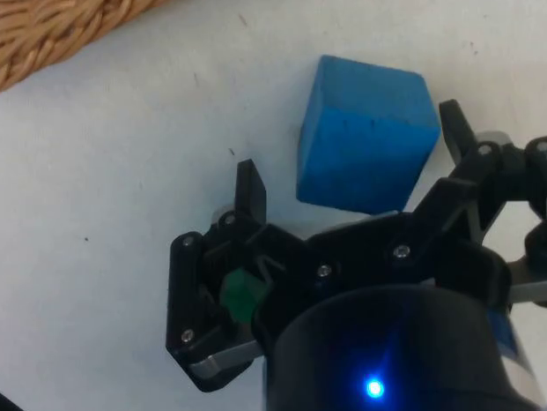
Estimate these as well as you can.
Operator: The basket at (53, 28) closer than the surface at (152, 301)?
Robot: Yep.
Operator: Estimate the distance from the camera to the surface at (419, 120). Report lengths in centimetres. A rough figure will do. Spell it out.
Robot: Twenty-two centimetres.
Operator: Need the camera-distance difference: the surface at (34, 235) minus the surface at (48, 25). Report lengths in centimetres. A rough figure will do. Spell it out.
Robot: Fourteen centimetres.
Operator: Camera distance of the surface at (181, 205), in centimetres? A rough figure will do. Spell it out.
Robot: Thirty-one centimetres.
